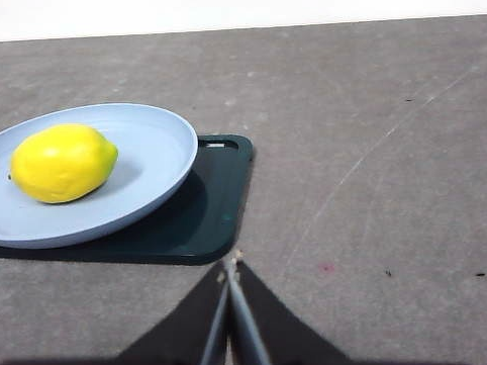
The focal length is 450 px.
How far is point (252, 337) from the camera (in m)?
0.091
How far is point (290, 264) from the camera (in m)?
0.292
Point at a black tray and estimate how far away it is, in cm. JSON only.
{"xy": [191, 230], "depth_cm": 32.1}
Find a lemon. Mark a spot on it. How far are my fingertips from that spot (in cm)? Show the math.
Where the fingertips would meet: at (232, 293), depth ≈ 12.3 cm
Lemon: at (63, 162), depth ≈ 32.7 cm
Ahead = object depth - fingertip depth = 32.7 - 12.3 = 20.4 cm
Right of the fingertips ≈ -12.0 cm
Down from the fingertips ≈ -4.5 cm
Distance = √(ahead² + right² + down²) = √(20.4² + (-12.0)² + (-4.5)²) = 24.1 cm
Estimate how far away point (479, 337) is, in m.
0.237
